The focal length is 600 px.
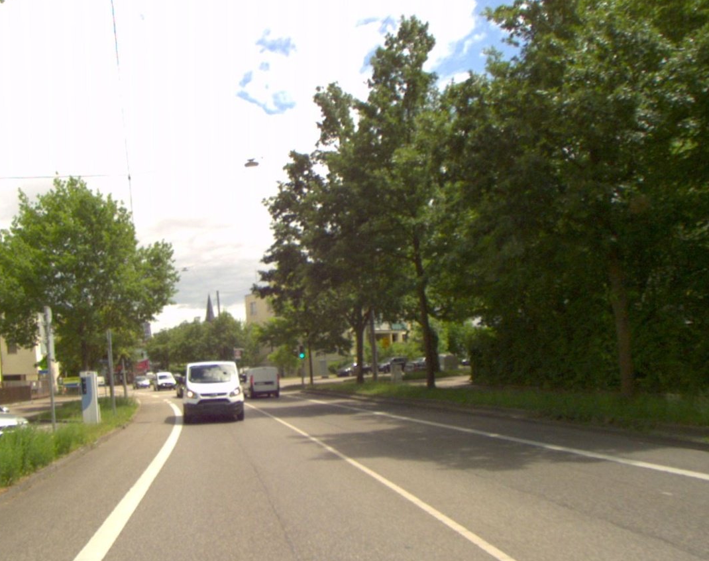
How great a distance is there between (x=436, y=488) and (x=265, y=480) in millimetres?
2551

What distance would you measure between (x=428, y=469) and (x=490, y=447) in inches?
108

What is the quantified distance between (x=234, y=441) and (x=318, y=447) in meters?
2.44

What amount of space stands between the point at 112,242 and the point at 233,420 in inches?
407

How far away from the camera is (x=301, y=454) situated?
11.6 m

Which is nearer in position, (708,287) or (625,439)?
(625,439)

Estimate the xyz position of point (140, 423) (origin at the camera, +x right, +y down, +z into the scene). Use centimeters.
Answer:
(-756, 490, 1975)

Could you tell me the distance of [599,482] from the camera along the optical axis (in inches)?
344

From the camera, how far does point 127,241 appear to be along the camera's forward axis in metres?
26.4

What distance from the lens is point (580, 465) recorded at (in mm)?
10099

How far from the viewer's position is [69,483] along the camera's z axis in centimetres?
855

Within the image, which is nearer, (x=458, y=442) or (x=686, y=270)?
(x=458, y=442)

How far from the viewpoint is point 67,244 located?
23544 millimetres

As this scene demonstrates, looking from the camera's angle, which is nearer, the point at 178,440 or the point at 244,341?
the point at 178,440

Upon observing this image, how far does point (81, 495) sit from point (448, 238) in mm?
21638

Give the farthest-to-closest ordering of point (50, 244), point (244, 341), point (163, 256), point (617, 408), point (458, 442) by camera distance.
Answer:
point (244, 341) > point (163, 256) > point (50, 244) > point (617, 408) > point (458, 442)

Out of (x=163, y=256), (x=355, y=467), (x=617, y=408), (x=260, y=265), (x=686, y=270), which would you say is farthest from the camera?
(x=260, y=265)

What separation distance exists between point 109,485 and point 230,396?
9797mm

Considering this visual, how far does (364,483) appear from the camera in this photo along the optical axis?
8676 millimetres

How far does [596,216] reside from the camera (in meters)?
13.0

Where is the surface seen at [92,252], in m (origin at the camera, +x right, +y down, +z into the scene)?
(-12.97, -1.50, 28.33)

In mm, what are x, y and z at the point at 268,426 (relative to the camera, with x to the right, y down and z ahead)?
(-2695, 4374, 17759)

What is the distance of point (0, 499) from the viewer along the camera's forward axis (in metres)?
6.89
